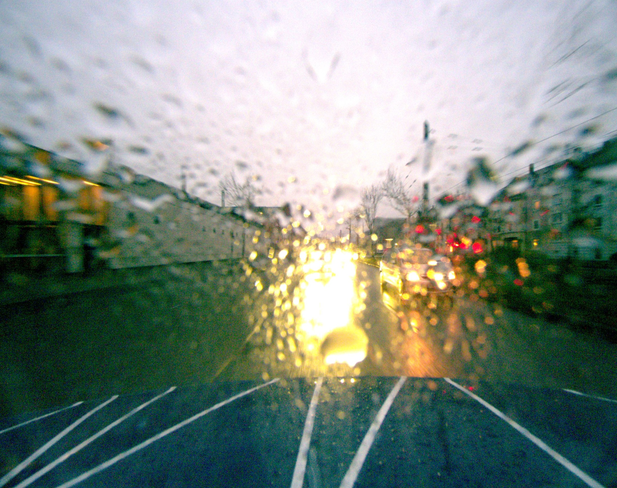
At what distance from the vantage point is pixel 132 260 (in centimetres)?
1631

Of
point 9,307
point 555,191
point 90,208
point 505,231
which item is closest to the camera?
point 9,307

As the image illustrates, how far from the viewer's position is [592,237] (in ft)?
106

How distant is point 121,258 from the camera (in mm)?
15546

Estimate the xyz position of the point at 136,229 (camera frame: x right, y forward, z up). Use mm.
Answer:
(-11160, 16762, 899)

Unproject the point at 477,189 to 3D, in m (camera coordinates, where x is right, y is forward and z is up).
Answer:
(20.09, 28.36, 6.41)

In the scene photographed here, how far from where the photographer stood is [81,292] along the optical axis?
29.4ft

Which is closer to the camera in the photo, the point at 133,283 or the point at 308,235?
the point at 133,283

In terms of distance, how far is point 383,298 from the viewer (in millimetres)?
8090

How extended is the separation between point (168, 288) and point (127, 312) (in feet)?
12.3

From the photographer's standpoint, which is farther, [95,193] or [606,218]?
[606,218]

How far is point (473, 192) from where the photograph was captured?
91.4 feet

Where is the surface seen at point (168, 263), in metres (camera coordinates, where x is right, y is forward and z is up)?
(-10.93, 19.94, -1.59)

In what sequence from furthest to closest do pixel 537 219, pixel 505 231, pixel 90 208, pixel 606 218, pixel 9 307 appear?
pixel 505 231 → pixel 537 219 → pixel 606 218 → pixel 90 208 → pixel 9 307

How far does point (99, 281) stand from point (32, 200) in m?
8.44

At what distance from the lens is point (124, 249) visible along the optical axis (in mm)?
15738

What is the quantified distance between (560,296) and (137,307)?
1228 cm

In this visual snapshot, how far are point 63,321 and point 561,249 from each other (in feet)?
182

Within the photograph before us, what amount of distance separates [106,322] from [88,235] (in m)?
11.7

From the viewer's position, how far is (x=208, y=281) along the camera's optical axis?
1249 cm

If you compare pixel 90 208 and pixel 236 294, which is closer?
pixel 236 294

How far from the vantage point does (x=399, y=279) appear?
25.9 feet

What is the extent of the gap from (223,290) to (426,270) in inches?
301
